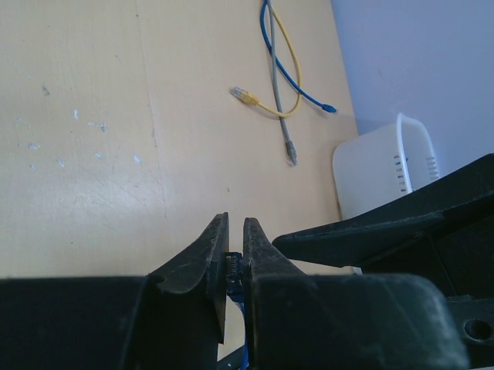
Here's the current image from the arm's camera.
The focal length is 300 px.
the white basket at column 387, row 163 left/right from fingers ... 9.7 in to the right.
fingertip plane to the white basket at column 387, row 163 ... 11.0 in.
